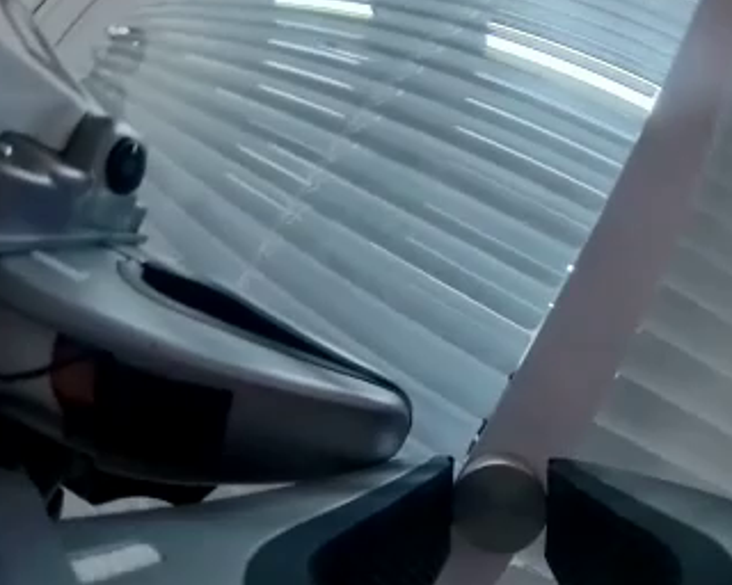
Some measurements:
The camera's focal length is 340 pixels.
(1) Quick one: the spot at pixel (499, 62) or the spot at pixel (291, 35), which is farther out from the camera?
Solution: the spot at pixel (291, 35)
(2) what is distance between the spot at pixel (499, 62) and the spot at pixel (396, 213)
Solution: 123 millimeters
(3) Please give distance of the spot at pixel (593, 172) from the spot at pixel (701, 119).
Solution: 60 millimeters
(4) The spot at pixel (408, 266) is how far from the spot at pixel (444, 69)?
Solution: 136 millimeters
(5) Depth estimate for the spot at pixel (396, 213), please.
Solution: 184 millimeters
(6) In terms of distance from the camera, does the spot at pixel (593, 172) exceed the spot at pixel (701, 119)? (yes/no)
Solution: yes
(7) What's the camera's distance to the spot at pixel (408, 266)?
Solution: 174 millimeters
